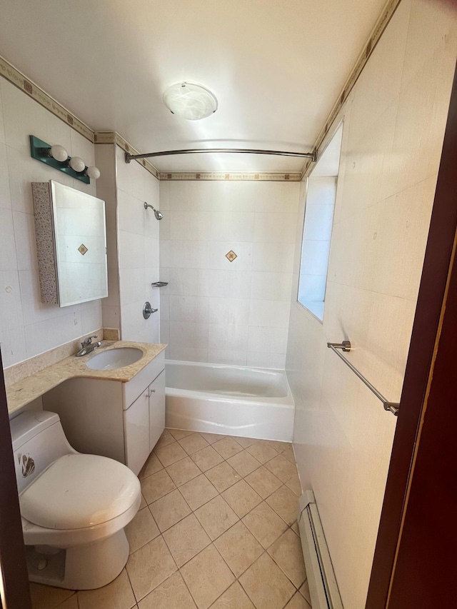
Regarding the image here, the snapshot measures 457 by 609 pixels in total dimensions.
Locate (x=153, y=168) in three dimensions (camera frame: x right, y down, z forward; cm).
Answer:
(-78, -141, 242)

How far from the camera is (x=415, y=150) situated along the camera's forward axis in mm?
625

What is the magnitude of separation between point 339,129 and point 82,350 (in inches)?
83.5

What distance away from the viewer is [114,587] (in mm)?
1103

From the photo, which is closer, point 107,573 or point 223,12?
point 223,12

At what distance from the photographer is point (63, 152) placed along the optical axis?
1317 mm

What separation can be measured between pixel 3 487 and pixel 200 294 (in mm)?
2302

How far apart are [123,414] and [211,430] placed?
1015 millimetres

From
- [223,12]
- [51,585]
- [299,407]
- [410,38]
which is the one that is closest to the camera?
[410,38]

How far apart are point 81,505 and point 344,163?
1974mm

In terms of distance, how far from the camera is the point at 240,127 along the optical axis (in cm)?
163

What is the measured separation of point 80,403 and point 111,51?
1.84m

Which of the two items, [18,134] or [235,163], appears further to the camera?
[235,163]

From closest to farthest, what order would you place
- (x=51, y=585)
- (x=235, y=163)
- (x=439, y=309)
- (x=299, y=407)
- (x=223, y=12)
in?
(x=439, y=309) < (x=223, y=12) < (x=51, y=585) < (x=299, y=407) < (x=235, y=163)

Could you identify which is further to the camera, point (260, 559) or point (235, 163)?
point (235, 163)

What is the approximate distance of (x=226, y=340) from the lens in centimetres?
281

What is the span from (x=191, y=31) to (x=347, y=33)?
62 cm

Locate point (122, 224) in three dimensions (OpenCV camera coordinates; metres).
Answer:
(-0.88, -0.66, 1.94)

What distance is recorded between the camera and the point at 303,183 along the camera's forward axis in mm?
2318

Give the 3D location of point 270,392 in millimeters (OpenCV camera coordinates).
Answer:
(488, 1008, 2680)

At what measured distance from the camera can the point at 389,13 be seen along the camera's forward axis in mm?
803

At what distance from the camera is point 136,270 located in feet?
7.27

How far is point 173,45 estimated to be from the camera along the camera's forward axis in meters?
1.02
